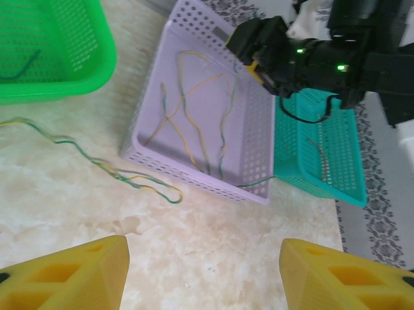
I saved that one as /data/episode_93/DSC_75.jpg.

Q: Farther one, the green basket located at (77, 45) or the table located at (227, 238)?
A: the table
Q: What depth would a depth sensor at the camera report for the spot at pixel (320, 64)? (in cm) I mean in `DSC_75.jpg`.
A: Depth: 27.8cm.
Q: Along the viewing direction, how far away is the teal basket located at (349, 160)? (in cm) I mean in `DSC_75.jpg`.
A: The camera is 64.9cm from the teal basket located at (349, 160).
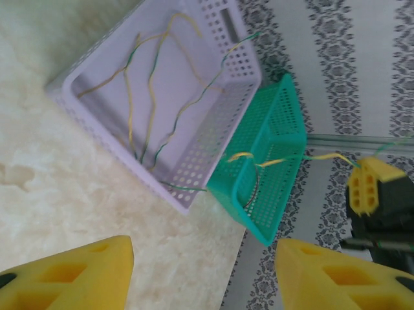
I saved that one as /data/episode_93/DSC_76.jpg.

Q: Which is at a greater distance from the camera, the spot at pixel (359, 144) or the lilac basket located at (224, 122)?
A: Probably the spot at pixel (359, 144).
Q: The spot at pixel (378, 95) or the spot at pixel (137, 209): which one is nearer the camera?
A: The spot at pixel (137, 209) is nearer the lens.
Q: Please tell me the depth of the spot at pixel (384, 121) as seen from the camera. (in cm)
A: Its depth is about 65.6cm.
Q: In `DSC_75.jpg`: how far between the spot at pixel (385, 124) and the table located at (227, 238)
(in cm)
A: About 59.8cm, straight-line.
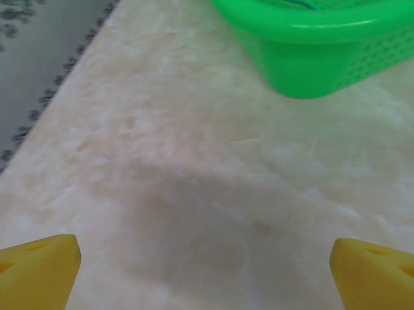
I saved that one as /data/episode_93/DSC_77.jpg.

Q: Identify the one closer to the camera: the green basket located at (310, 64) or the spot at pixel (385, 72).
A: The nearer one is the green basket located at (310, 64).
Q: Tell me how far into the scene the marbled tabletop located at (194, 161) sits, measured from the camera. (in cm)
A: I'd say 20.0cm.
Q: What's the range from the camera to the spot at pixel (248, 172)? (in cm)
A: Somewhere near 18.6cm.
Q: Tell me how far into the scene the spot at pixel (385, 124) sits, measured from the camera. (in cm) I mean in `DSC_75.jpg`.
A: Around 72.2cm.
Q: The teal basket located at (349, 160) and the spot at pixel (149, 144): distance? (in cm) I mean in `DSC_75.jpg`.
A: Roughly 52.0cm.
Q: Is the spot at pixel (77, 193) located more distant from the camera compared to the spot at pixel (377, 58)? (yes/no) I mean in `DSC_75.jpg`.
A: Yes
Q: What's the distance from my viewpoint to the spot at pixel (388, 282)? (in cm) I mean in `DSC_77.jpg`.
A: The camera is 6.6cm from the spot at pixel (388, 282).
